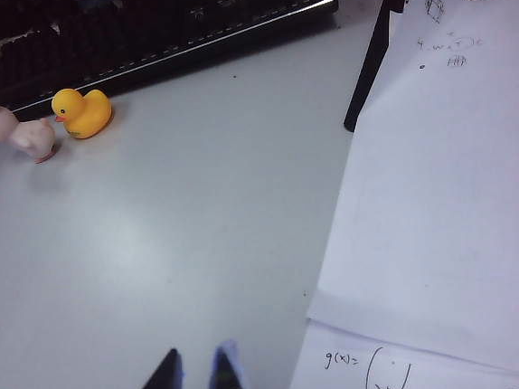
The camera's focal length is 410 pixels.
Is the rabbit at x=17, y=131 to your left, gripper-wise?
Yes.
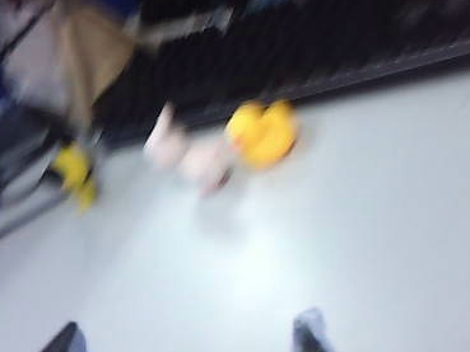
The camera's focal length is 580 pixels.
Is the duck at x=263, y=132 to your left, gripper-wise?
No.
